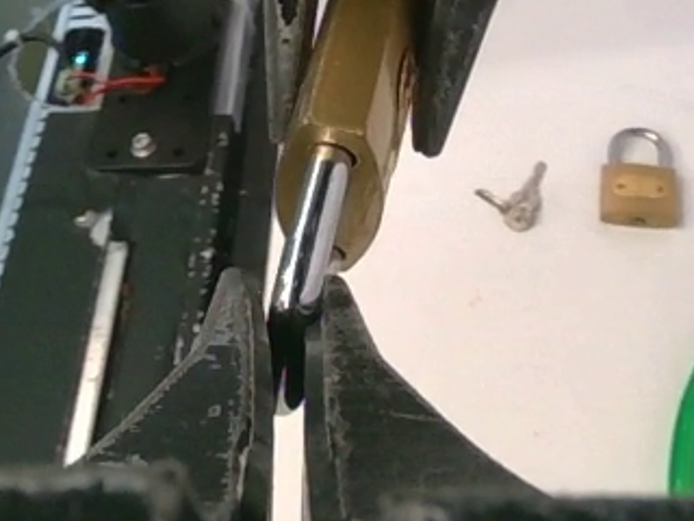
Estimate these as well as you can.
In reality, the brass padlock is 3.8 centimeters wide.
